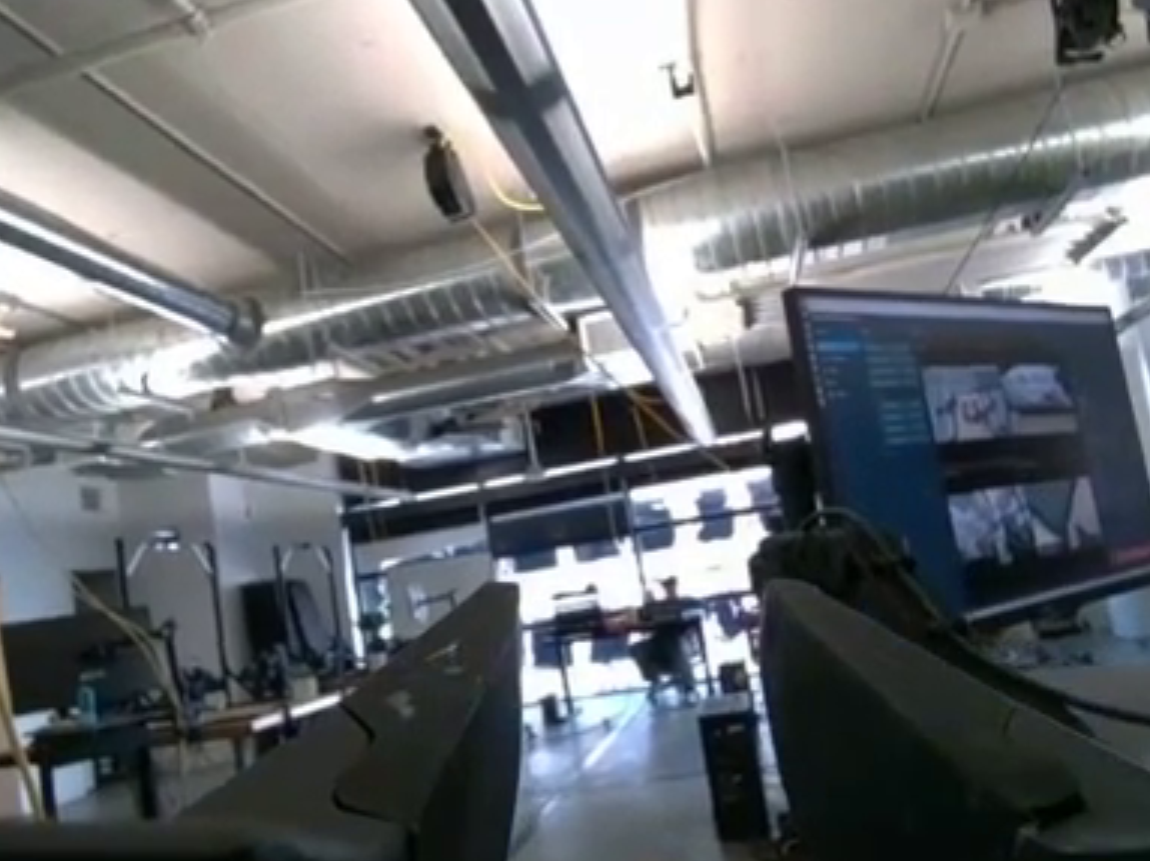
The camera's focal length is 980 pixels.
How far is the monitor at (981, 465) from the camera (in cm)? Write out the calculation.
Real size ≈ 38.3 cm
Edge pixels: (950, 302), (1011, 620)
Size in the image = √((1011 - 950)² + (620 - 302)²) = 324 px
Distance = focal length × real size / size in the image = 980 × 38.3 / 324 = 115.8 cm
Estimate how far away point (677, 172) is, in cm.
394.4
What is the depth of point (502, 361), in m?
5.075
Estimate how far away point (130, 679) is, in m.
3.859
